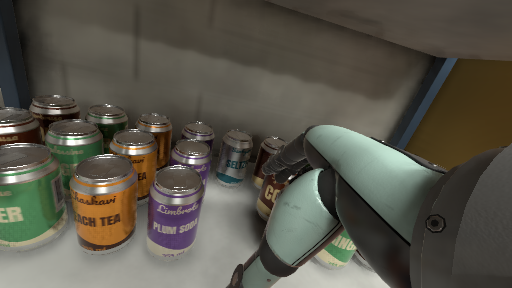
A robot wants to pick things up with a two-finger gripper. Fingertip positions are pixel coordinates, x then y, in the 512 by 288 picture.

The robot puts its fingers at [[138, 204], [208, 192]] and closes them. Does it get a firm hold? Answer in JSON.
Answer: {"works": true}

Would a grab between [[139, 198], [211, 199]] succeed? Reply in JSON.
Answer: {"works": true}

